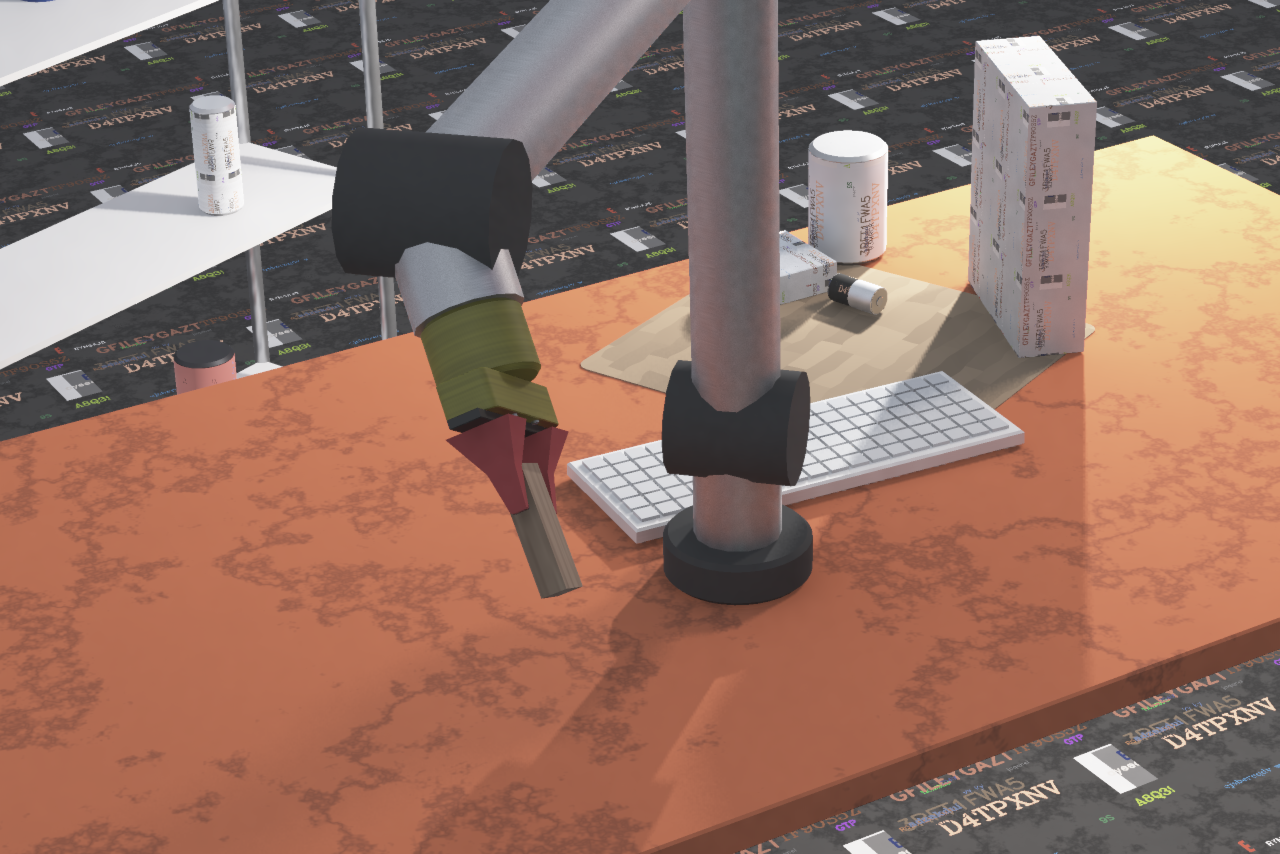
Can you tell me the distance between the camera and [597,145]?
531.4 centimetres

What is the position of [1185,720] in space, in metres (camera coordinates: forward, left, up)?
(3.598, -0.665, -0.358)

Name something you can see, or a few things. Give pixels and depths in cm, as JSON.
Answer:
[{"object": "box", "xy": [1031, 195], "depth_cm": 252.8}, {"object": "battery", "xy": [857, 294], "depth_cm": 267.9}]

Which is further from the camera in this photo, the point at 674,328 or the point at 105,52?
the point at 105,52

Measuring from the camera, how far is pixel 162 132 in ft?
17.773

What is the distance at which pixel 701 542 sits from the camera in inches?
88.57

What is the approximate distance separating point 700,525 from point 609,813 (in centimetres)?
31.9

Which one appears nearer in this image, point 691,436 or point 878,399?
point 691,436

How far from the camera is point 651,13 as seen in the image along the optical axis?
1874 millimetres

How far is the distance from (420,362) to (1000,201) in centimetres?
53.2

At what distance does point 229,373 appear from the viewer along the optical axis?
141.61 inches

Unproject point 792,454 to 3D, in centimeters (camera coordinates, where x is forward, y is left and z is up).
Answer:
(219.7, -11.3, -2.0)

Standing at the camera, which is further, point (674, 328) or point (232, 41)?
point (232, 41)

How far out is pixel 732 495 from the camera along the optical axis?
2214 millimetres

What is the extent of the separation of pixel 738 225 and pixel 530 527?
1.617 feet

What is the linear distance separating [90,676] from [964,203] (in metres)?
1.117

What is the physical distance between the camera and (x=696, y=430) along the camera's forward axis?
7.175 feet

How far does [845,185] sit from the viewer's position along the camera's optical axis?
274.2 cm
